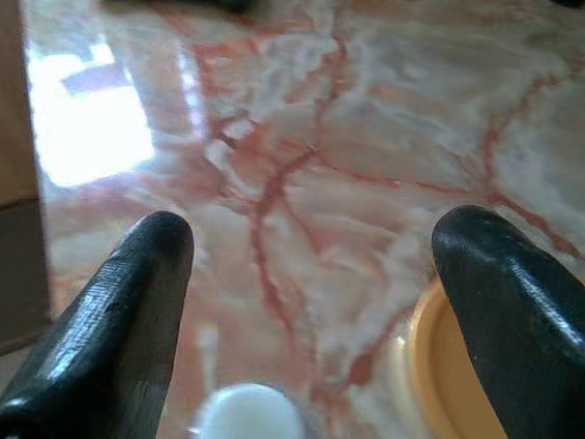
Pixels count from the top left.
Prompt: closer one? point x=436, y=32 / the white cap @ x=251, y=427
Response: white cap @ x=251, y=427

Prompt: distance from camera to point x=152, y=61? Measure in inches. Leave out the unit.
Response: 17.1

Prompt: Which one is more distant from the lens: point x=486, y=371 or point x=126, y=2?
Response: point x=126, y=2

Prompt: Looking at this photo, what's the depth of point x=143, y=270? Measure in inches. Leave out the unit.
Response: 2.9

Prompt: Which is at less depth: point x=265, y=168 or point x=480, y=273?
Response: point x=480, y=273

